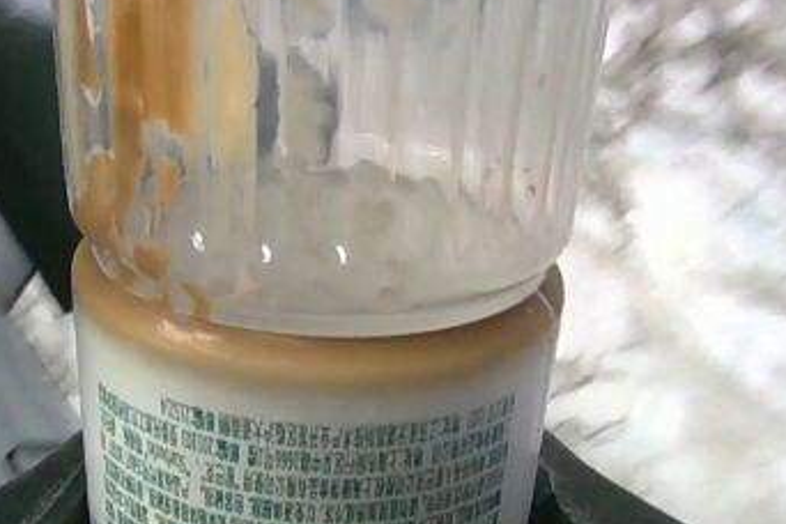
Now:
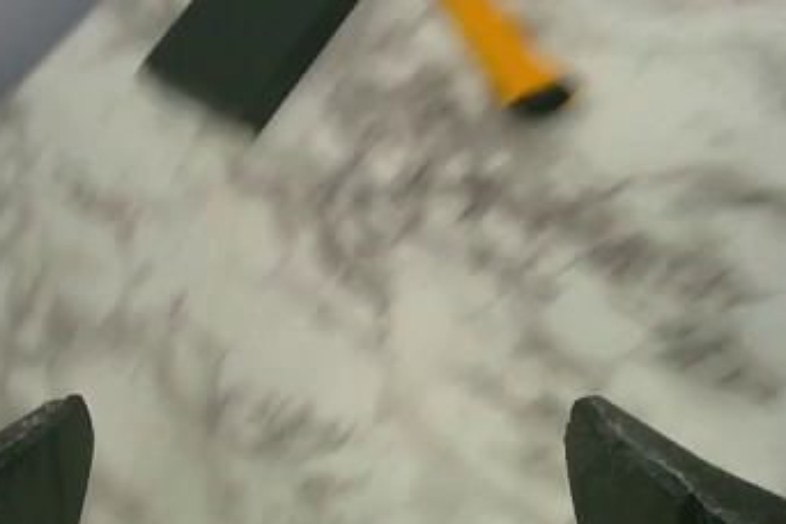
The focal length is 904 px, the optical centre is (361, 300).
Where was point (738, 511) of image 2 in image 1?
on the gripper
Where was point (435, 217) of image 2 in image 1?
[672, 92]
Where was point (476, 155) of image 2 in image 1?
[718, 5]
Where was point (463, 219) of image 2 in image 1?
[709, 89]
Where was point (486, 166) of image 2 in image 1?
[732, 17]
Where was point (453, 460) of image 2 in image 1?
[731, 391]
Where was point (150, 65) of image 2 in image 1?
out of view
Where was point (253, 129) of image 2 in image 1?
hidden
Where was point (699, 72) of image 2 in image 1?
out of view
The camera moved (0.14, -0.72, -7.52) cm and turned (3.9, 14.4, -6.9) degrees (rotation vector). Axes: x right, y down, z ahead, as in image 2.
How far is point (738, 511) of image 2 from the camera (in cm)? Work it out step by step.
In image 1: it moves with the camera, so can't triangulate
Depth by eye ≈ 9.3 cm
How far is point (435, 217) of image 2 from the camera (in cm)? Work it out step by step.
In image 1: (672, 92)
Lens distortion: small
Without the rotation = (672, 92) rotated by (-3.9, -14.4, 6.9) degrees = (449, 188)
Disparity in y = 188 - 217 = -29 px
Pixels from centre = 188 - 300 = -112 px
Depth = (focal length * move down - pixels from centre * move ahead) / disparity = (904 * (-0.72) - (-112) * (-7.52)) / (-29) = (-650.88 - 842.24) / (-29) = -1493.12 / (-29) = 51.5 cm
